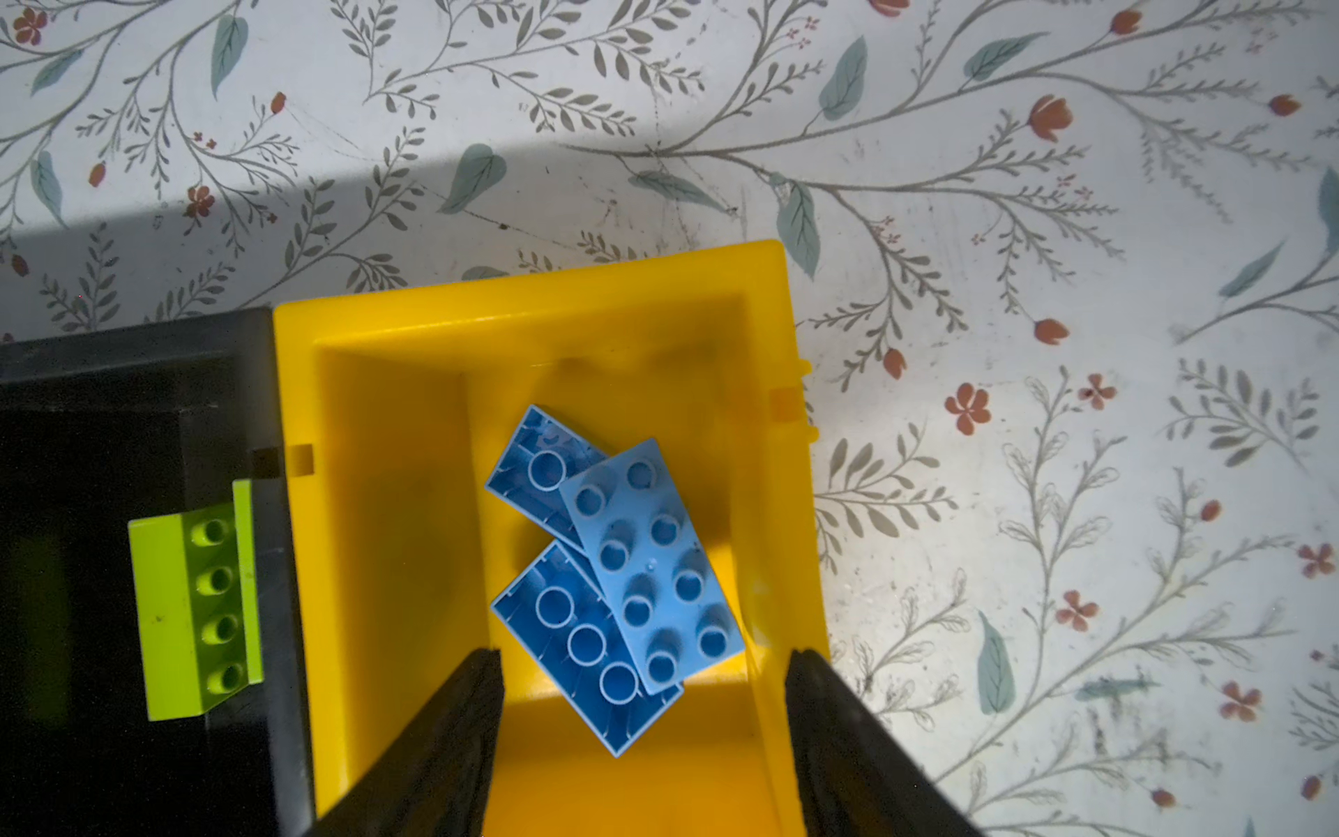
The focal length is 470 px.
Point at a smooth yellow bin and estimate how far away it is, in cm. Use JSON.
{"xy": [411, 446], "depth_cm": 14.4}
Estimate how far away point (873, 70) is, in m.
0.18
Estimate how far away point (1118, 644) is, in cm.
17.3
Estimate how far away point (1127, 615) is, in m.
0.17
